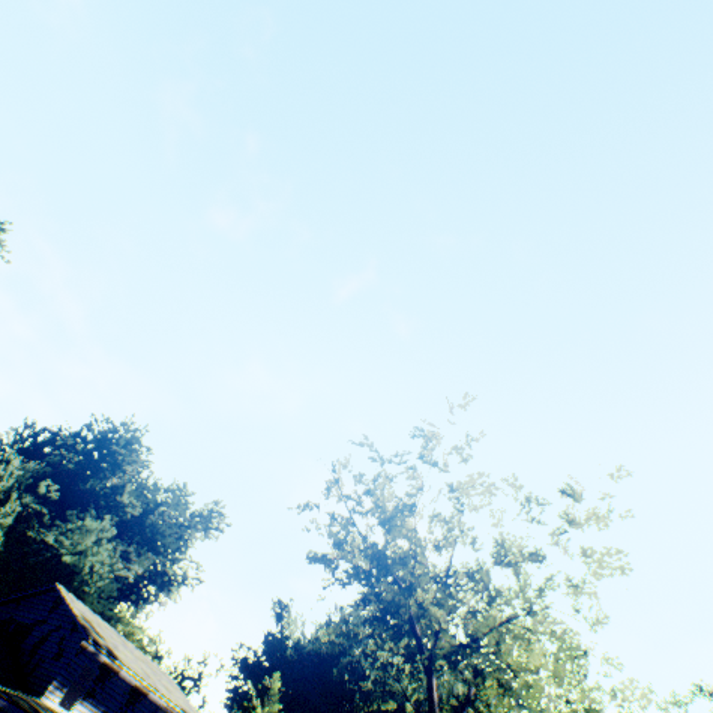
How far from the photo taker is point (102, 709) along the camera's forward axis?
22.2m

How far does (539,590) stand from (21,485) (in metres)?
41.4

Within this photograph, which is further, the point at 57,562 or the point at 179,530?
the point at 179,530

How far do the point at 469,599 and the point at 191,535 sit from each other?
32382 millimetres

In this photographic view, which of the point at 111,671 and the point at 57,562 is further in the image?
the point at 57,562

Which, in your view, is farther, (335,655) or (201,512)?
(335,655)

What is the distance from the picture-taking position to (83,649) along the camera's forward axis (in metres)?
22.0

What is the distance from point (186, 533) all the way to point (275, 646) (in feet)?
118

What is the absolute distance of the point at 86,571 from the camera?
3496 cm

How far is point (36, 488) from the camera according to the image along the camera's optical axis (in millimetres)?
40000

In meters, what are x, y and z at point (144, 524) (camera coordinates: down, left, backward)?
(16.90, 21.13, -45.53)

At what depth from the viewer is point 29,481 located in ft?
125

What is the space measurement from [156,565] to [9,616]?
16694 mm

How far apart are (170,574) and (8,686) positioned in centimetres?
2394

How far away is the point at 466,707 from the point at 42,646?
21659 millimetres

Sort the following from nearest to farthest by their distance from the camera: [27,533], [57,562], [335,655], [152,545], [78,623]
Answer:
[78,623], [57,562], [27,533], [152,545], [335,655]

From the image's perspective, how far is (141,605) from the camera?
42.4 metres

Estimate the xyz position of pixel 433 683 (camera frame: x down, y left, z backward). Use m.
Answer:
(15.21, -3.50, -21.23)

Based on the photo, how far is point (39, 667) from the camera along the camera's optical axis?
21713 mm

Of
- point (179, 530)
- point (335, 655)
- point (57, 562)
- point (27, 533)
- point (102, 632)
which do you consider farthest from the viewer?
point (335, 655)

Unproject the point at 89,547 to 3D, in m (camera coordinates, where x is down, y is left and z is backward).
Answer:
(14.59, 20.34, -34.39)

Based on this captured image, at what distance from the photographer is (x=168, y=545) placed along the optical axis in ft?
150

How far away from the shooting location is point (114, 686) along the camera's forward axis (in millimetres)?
22890
